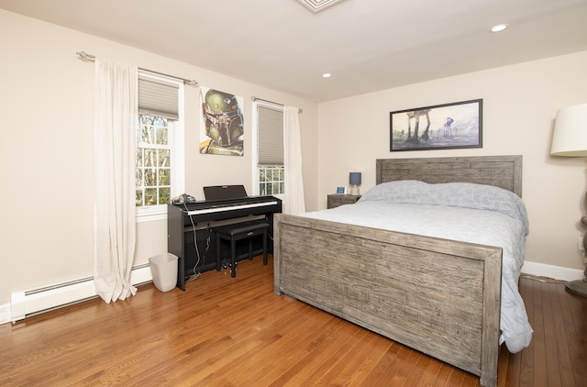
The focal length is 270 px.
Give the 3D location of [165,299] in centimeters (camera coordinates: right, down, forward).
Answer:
(-121, 100, 259)

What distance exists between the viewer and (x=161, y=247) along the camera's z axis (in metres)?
3.11

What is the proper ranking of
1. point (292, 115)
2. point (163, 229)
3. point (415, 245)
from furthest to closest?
point (292, 115) → point (163, 229) → point (415, 245)

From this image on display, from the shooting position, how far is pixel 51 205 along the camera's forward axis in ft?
7.92

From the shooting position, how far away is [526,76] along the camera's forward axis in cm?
319

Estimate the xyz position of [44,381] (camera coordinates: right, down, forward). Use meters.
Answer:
(-1.41, 1.07, 1.55)

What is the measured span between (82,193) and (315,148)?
141 inches

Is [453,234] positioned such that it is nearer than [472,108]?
Yes

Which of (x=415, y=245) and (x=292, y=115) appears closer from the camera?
(x=415, y=245)

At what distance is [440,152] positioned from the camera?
3816mm

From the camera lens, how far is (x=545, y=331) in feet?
6.75

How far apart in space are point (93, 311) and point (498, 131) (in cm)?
474

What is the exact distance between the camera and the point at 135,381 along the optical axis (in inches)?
61.1

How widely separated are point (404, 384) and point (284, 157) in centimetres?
338

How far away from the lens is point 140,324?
2.16 m

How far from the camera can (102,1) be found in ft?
6.71

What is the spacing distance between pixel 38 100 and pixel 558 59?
5158 millimetres

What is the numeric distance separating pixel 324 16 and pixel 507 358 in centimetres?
279

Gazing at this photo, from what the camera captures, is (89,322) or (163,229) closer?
(89,322)

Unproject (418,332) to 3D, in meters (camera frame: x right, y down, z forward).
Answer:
(0.81, 0.90, 1.77)

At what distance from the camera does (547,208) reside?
3.14 m

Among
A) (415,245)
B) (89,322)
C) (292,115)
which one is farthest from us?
(292,115)

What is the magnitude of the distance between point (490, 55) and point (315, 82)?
80.8 inches
